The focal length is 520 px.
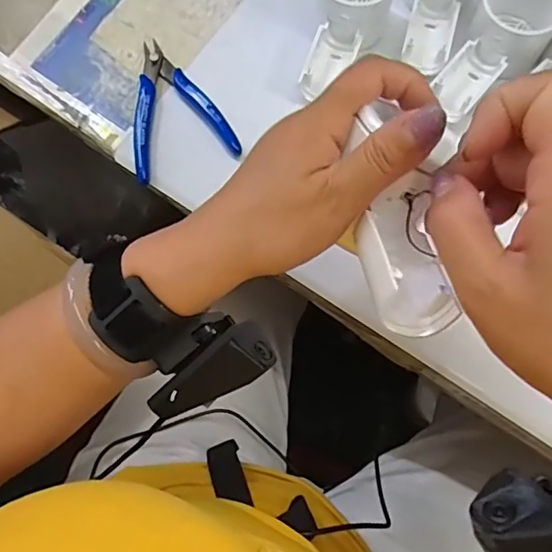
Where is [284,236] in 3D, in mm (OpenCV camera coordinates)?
(4, -17, 227)

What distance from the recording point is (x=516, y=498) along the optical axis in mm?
195

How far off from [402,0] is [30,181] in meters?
0.607

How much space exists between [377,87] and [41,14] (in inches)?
13.69

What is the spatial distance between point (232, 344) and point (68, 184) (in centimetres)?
58.0

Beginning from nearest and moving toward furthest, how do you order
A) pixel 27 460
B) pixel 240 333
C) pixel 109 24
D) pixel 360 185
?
1. pixel 360 185
2. pixel 240 333
3. pixel 27 460
4. pixel 109 24

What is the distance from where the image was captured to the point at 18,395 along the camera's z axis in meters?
0.271

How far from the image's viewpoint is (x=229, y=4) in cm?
44.0

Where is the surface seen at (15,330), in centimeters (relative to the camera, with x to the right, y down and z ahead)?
(-13.5, 2.8, 27.1)

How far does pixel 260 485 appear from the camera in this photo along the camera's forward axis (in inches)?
16.00

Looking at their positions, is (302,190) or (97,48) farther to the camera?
(97,48)

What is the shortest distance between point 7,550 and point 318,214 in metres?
0.183

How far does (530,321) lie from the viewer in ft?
0.569

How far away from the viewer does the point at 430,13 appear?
41.0 cm

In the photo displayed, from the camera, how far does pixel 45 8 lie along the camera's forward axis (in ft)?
1.463

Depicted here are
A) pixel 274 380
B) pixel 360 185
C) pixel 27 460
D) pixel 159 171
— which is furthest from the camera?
pixel 274 380

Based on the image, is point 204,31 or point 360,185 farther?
point 204,31

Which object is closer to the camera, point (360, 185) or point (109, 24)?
point (360, 185)

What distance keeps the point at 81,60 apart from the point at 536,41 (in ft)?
1.145

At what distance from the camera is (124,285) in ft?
0.804

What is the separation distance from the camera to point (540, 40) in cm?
37.1

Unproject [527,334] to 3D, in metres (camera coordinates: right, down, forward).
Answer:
(0.084, 0.020, 0.176)

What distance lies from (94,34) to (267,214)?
31.0cm
